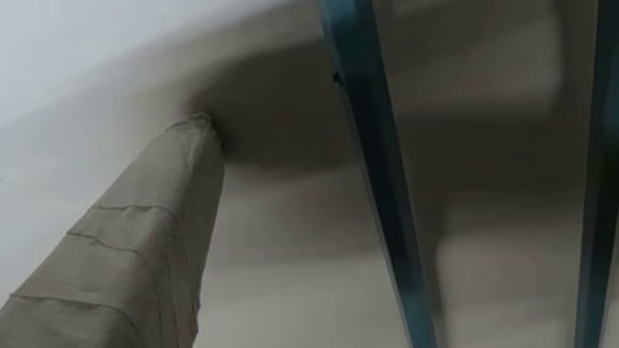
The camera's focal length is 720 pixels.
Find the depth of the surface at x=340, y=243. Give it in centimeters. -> around 16.0 cm
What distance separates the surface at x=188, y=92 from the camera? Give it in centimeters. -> around 13.9 cm
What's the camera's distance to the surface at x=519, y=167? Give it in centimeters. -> around 14.4 cm
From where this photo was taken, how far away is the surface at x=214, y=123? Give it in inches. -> around 5.6 in
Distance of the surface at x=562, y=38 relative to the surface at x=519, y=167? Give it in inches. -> around 1.2 in
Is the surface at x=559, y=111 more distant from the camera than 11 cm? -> yes
